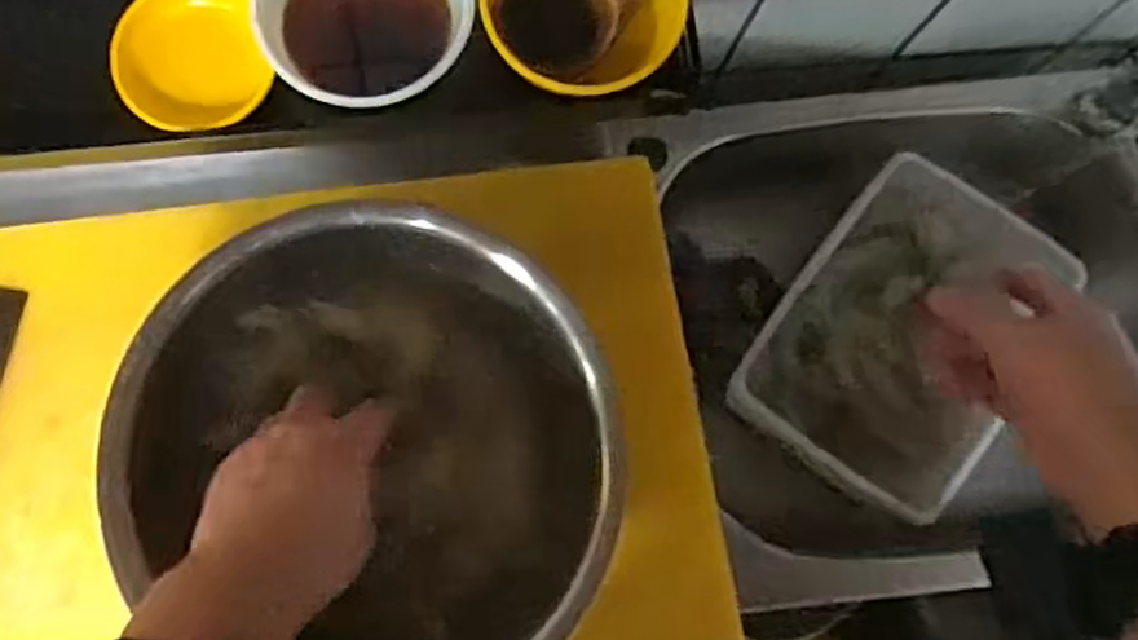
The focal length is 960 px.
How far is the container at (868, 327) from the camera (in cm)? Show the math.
Edges: (1001, 203), (820, 478)
Actual span ≈ 25.3 cm
Span in pixels = √((1001 − 820)² + (478 − 203)²) = 329 px
Distance from the camera = focal length × actual span ÷ span in pixels = 960 × 25.3 ÷ 329 = 73.8 cm
